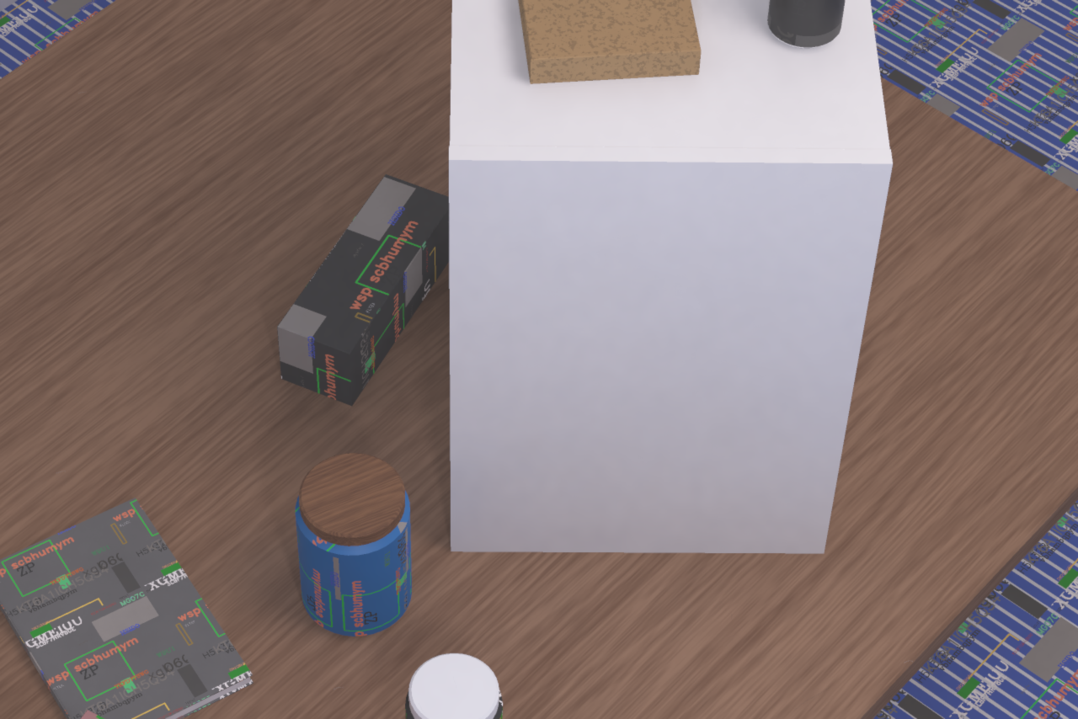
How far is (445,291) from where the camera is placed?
7.723ft

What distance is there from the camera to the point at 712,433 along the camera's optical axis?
6.750ft

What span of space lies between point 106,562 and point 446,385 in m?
0.34

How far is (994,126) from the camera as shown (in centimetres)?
347.9

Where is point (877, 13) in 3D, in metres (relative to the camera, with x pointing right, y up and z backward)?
(0.457, 0.467, -3.614)

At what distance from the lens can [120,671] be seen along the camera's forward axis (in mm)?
2077

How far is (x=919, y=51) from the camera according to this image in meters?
3.57

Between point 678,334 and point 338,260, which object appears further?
point 338,260

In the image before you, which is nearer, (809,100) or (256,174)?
(809,100)

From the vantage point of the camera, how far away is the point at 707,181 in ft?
6.05

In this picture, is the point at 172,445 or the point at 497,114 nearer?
the point at 497,114

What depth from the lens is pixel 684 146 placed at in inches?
72.43

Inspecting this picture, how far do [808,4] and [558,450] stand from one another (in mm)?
416

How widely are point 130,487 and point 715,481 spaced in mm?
488

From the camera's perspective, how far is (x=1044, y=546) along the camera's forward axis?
304.4cm

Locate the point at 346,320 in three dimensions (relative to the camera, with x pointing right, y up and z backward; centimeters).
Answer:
(-16.1, 3.3, -223.7)

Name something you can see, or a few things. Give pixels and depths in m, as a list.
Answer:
- box (365, 290): 2.259 m

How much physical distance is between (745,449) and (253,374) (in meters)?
0.46
